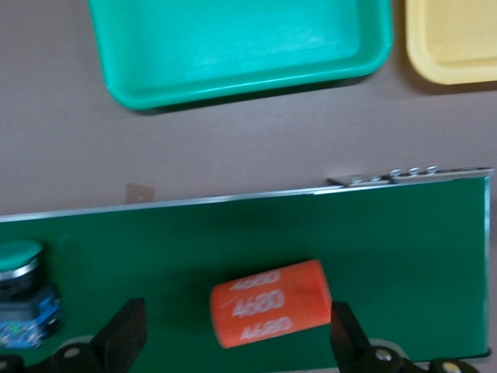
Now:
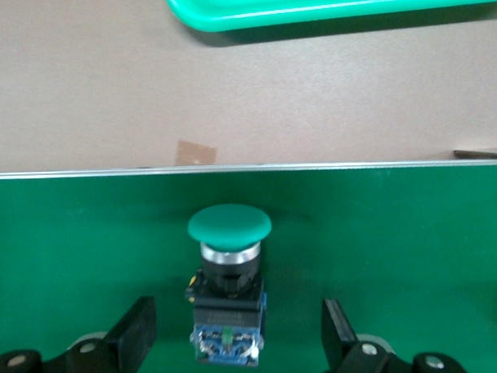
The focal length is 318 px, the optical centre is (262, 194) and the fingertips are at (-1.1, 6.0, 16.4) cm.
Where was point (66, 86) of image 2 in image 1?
[39, 149]
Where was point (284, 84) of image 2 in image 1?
[199, 139]
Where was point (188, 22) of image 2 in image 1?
[124, 103]
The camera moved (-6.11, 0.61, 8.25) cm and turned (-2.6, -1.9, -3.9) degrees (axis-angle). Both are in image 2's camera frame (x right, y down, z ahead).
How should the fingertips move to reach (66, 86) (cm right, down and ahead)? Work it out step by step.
In image 1: (39, 149)
Lens distortion: small
With the camera's turn undone = (39, 149) rotated by (2.6, 1.9, 3.9) degrees = (57, 121)
Disparity in y = 121 - 86 = 35 px
Pixels from centre = 121 - 194 = -73 px
Depth = (focal length * move down - pixels from centre * move ahead) / disparity = (318 * 0.61 - (-73) * 8.25) / 35 = (193.98 - (-602.25)) / 35 = 796.23 / 35 = 22.7 cm
Right of the camera: about -14.2 cm
Down from the camera: about -7.8 cm
From the fingertips = (right, down, depth) - fingertips = (-14.2, -7.8, 22.7) - (-1.1, 6.0, 16.4) = (-13.1, -13.8, 6.3) cm
Between the fingers? no
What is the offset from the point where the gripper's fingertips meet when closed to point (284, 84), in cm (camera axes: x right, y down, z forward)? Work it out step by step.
In image 1: (199, 139)
Lens distortion: small
With the camera's turn undone = (199, 139) rotated by (2.6, 1.9, 3.9) degrees = (214, 121)
Disparity in x = 214 - 284 = -70 px
Pixels from centre = 214 - 262 = -48 px
Depth = (focal length * move right - pixels from centre * move ahead) / disparity = (318 * (-6.11) - (-48) * 8.25) / (-70) = (-1942.98 - (-396)) / (-70) = -1546.98 / (-70) = 22.1 cm
Right of the camera = (x - centre x) * depth / focal length = (284 - 262) * 22.1 / 318 = 1.5 cm
Down from the camera = (y - centre y) * depth / focal length = (84 - 194) * 22.1 / 318 = -7.6 cm
From the fingertips = (right, down, depth) - fingertips = (1.5, -7.6, 22.1) - (-1.1, 6.0, 16.4) = (2.6, -13.6, 5.7) cm
Between the fingers? no
